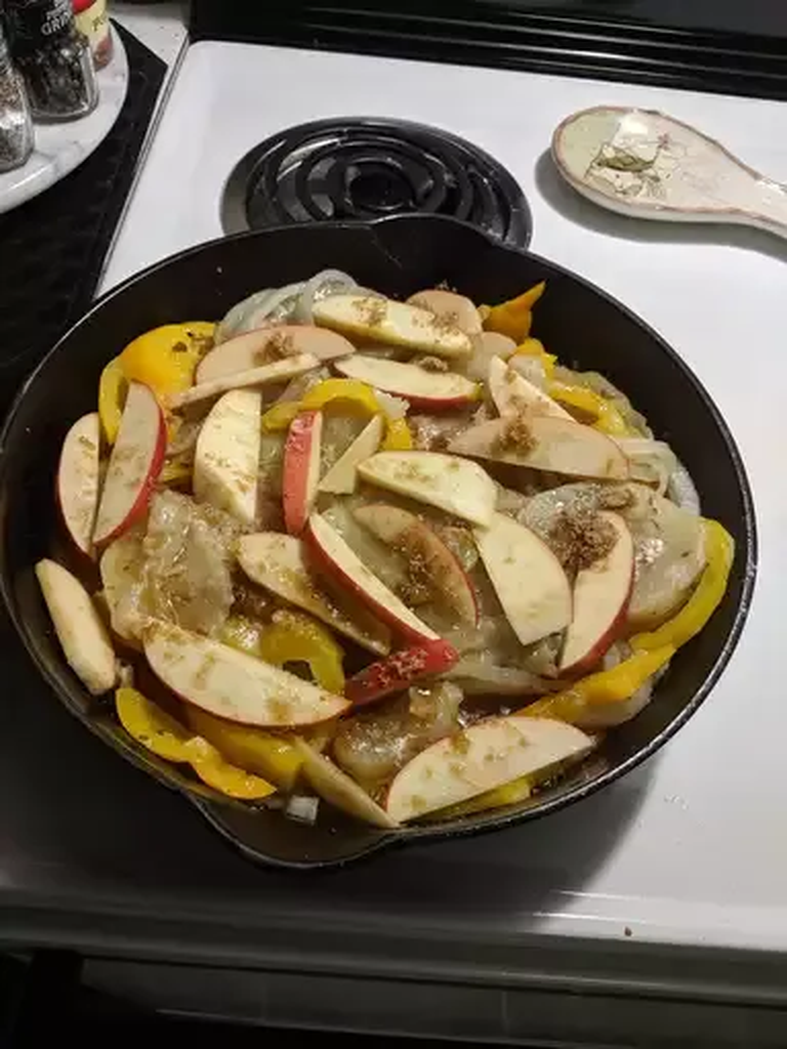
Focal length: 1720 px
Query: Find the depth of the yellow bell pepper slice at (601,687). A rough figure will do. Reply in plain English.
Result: Relative to the camera, the yellow bell pepper slice at (601,687) sits at a depth of 61 cm.
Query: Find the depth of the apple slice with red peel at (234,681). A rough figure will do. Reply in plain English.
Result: Relative to the camera, the apple slice with red peel at (234,681) sits at a depth of 59 cm.
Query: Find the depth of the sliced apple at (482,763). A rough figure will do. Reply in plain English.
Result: Relative to the camera, the sliced apple at (482,763) sits at a depth of 59 cm.
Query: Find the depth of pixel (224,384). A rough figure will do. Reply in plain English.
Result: Relative to the camera, pixel (224,384) sits at a depth of 68 cm.
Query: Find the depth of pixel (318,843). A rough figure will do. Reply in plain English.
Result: Relative to the camera, pixel (318,843) sits at a depth of 58 cm.
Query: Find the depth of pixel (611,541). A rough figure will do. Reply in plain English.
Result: Relative to the camera, pixel (611,541) sits at a depth of 64 cm.
